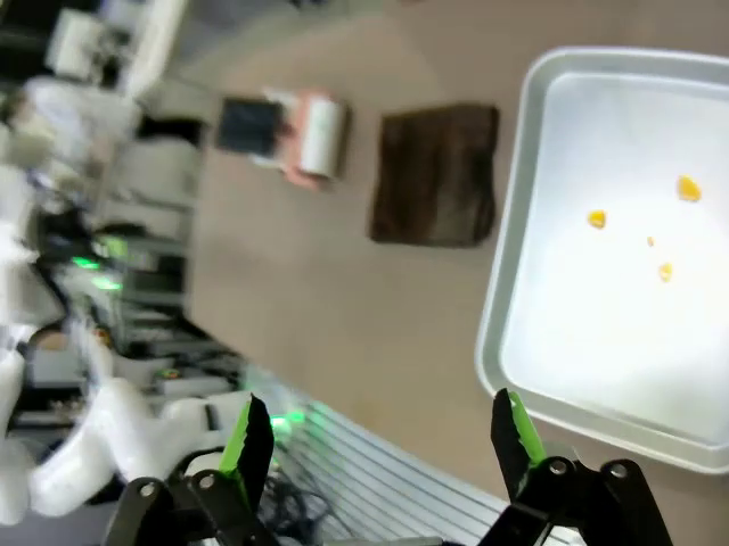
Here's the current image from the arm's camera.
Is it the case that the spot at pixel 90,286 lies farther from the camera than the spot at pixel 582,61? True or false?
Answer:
true
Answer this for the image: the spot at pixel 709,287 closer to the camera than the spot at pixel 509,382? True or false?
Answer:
true
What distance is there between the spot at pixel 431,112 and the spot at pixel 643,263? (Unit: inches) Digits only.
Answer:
11.7
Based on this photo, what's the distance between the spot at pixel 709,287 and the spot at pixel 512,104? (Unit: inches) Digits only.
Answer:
10.9
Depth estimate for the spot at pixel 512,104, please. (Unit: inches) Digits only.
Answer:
16.0
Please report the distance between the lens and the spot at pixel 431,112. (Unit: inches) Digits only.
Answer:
18.5
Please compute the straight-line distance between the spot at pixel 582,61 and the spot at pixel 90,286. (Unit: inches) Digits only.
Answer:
89.4
